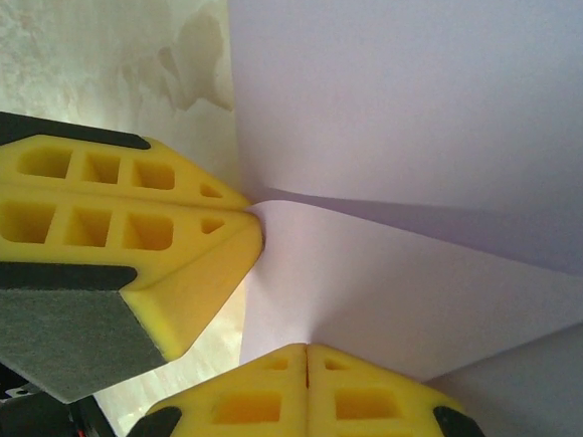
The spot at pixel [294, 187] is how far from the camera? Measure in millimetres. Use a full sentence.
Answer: The spot at pixel [294, 187] lies at roughly 98 millimetres from the camera.
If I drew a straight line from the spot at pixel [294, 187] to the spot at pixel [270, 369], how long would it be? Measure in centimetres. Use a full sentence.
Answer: The estimated distance from the spot at pixel [270, 369] to the spot at pixel [294, 187] is 4.3 centimetres.
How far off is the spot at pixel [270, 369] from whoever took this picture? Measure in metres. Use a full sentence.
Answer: The camera sees the spot at pixel [270, 369] at a depth of 0.079 metres.
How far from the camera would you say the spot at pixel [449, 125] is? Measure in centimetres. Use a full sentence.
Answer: The camera is separated from the spot at pixel [449, 125] by 6.5 centimetres.
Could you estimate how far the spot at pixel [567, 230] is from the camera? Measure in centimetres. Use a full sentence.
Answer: The z-distance from the camera to the spot at pixel [567, 230] is 5.5 centimetres.
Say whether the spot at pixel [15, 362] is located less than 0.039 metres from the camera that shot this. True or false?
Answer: False.
